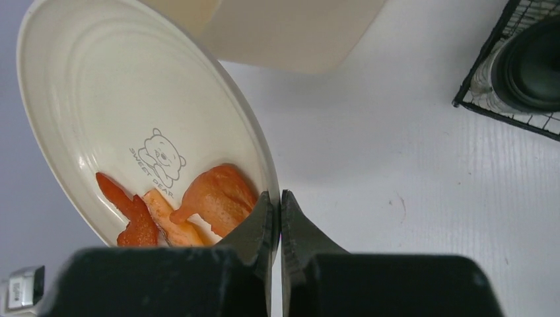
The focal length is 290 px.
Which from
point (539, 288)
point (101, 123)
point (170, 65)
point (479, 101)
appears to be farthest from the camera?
point (539, 288)

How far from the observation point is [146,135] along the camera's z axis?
0.184 meters

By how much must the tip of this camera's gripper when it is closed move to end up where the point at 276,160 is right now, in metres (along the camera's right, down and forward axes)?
(-0.006, -0.019, 0.334)

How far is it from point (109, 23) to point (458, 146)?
0.367 metres

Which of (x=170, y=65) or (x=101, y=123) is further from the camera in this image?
(x=101, y=123)

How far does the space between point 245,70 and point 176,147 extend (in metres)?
0.348

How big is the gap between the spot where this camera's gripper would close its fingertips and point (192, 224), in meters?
0.076

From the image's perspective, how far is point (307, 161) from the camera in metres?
0.453

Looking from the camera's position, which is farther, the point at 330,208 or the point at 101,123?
the point at 330,208

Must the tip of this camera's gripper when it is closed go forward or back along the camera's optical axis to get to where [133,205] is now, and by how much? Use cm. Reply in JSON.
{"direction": "forward", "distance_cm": 6.3}

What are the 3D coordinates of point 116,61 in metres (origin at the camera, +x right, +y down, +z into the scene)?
(-0.094, -0.057, 0.162)

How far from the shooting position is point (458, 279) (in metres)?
0.031

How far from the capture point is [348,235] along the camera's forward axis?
43.2cm

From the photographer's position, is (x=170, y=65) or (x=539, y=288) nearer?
(x=170, y=65)

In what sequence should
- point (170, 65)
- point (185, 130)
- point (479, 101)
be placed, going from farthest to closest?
1. point (479, 101)
2. point (185, 130)
3. point (170, 65)

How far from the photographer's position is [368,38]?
1.249 ft

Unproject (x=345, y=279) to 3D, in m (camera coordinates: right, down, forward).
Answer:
(0.007, 0.013, 0.031)

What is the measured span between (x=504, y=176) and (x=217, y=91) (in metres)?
0.345

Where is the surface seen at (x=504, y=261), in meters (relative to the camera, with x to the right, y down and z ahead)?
(0.264, 0.119, 0.333)

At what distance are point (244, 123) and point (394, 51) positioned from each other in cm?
31.5

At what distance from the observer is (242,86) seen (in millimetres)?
501

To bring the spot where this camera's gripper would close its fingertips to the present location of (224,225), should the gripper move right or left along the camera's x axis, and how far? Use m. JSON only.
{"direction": "left", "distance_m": 0.031}

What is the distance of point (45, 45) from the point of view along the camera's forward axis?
16.3cm

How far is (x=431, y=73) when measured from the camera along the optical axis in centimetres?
34.8

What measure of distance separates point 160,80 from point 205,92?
32mm

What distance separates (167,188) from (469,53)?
35.2 centimetres

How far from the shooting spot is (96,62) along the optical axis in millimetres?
168
